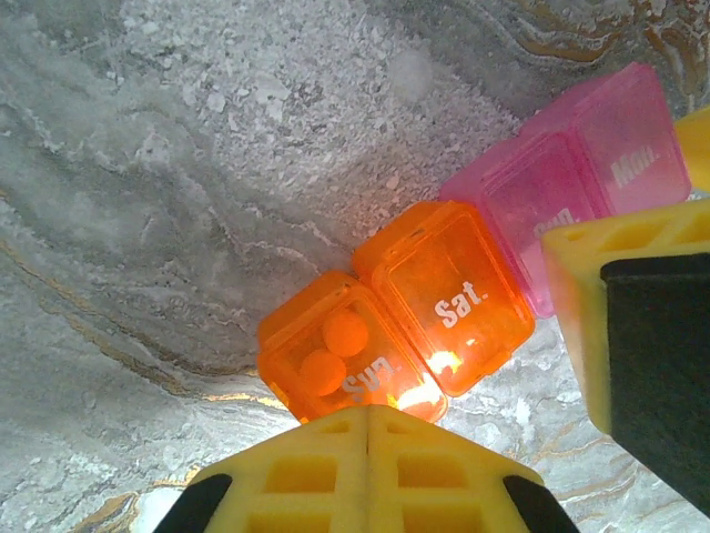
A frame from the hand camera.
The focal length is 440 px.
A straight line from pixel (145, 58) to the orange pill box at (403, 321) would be 0.078 meters long.
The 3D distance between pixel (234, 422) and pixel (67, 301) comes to 0.048 meters.
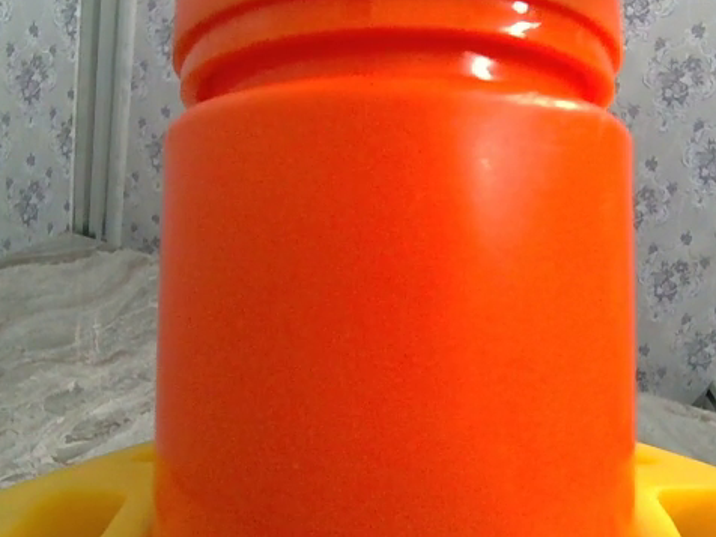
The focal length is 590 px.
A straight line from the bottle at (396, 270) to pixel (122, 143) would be 0.715 meters long.
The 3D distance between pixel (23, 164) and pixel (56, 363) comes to 0.267 meters.
